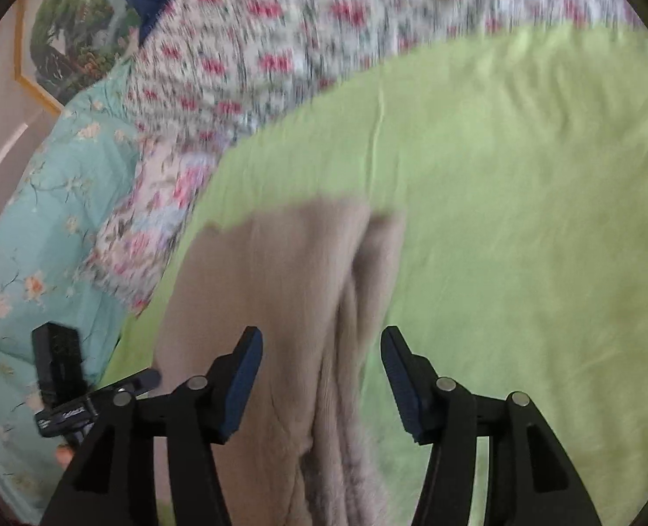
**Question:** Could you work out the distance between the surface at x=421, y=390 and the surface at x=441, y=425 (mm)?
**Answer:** The distance is about 14mm.

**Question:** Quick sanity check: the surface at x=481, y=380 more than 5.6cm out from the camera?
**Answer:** Yes.

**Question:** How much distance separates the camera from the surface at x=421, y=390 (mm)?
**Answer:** Roughly 75mm from the viewpoint.

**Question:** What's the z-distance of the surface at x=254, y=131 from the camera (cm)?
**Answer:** Close to 48.1cm.

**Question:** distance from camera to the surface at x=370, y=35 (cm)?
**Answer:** It's about 27.0cm away.

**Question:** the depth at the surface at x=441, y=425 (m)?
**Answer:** Maybe 0.063m.

